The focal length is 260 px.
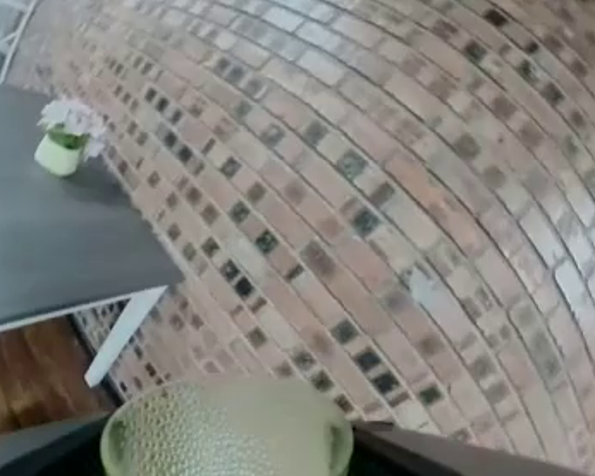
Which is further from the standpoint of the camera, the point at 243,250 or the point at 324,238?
the point at 243,250

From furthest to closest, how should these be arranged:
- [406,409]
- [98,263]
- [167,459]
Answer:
1. [406,409]
2. [98,263]
3. [167,459]

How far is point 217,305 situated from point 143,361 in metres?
0.415

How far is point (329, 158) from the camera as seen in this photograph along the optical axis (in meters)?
0.555

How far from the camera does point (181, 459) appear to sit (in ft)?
0.235

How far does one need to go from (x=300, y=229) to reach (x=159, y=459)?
0.517 m

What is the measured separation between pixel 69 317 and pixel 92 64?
3.872 feet

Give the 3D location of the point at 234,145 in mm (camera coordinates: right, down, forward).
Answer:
(-143, -228, 616)

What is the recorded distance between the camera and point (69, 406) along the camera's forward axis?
62.2cm

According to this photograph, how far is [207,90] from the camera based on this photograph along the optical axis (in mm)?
641

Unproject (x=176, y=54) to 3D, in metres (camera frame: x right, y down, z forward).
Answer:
(-0.324, -0.575, 0.673)

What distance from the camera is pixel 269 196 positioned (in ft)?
1.940

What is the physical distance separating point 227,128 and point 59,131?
1.462 ft

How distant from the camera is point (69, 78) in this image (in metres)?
0.869

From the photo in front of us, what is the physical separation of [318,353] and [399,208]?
0.345 meters

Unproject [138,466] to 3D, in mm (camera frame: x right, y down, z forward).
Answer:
(-54, 82, 59)

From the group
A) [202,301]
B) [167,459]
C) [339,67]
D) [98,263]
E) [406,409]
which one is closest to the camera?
[167,459]

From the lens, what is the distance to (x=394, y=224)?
51.8 centimetres

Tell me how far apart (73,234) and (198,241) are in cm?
31.2

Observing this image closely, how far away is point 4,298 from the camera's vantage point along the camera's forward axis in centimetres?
23.9

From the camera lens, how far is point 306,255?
0.565 meters

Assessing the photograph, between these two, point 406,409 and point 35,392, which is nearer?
point 406,409

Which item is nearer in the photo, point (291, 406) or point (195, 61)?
point (291, 406)
